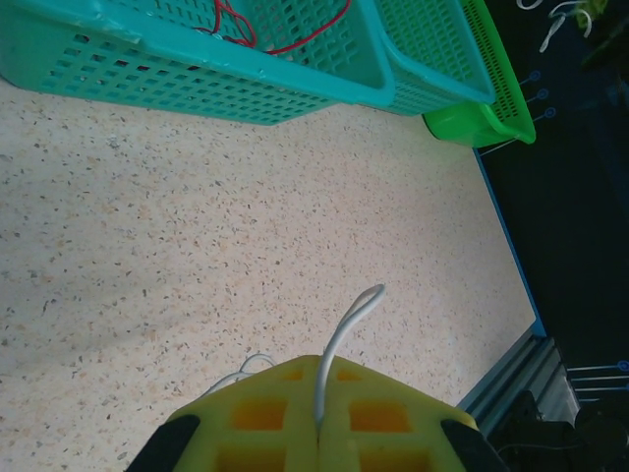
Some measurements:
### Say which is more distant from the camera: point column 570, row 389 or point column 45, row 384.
point column 570, row 389

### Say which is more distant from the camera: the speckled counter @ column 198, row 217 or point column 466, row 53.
point column 466, row 53

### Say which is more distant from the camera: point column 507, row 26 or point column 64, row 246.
point column 507, row 26

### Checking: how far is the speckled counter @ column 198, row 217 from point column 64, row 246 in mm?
82 mm

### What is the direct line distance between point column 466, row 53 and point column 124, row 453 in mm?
550 mm

